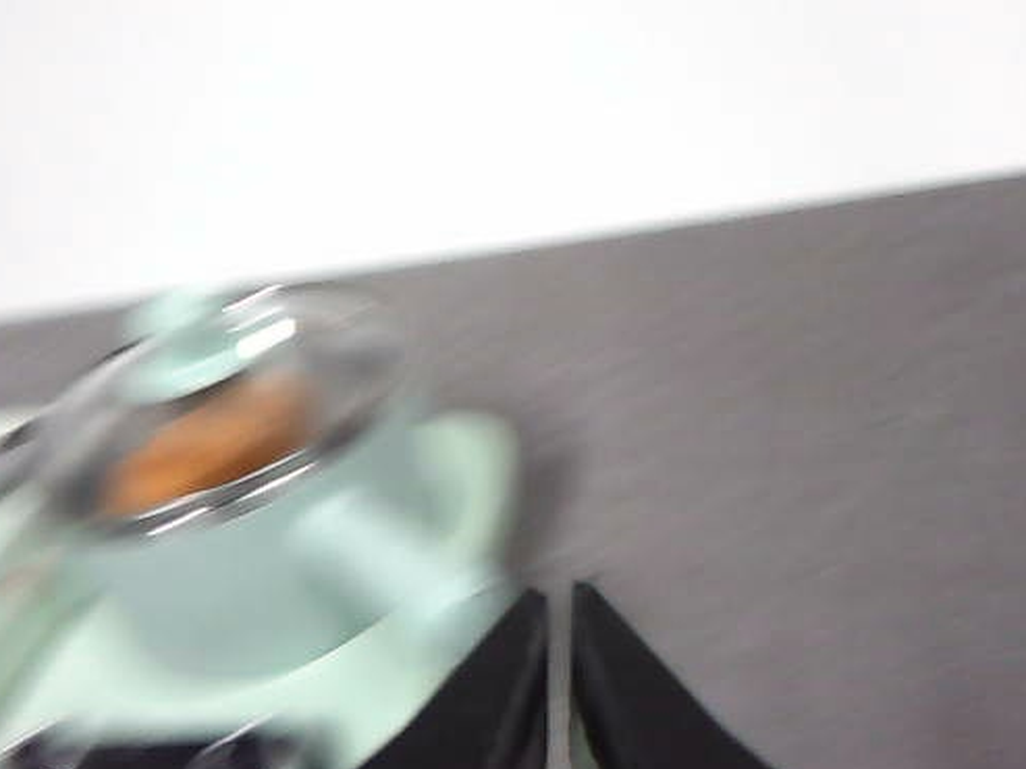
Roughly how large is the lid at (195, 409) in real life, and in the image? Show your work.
Actual span ≈ 14.8 cm
Edge pixels: (60, 506), (356, 295)
Span in pixels = √((356 - 60)² + (506 - 295)²) = 364 px
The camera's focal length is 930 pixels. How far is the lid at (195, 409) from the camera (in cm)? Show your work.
Distance = focal length × actual span / span in pixels = 930 × 14.8 / 364 = 37.8 cm
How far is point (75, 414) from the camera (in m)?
0.399
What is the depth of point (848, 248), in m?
0.674
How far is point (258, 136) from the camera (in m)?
0.772
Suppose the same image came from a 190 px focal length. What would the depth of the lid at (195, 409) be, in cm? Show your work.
Distance = focal length × actual span / span in pixels = 190 × 14.8 / 364 = 7.7 cm
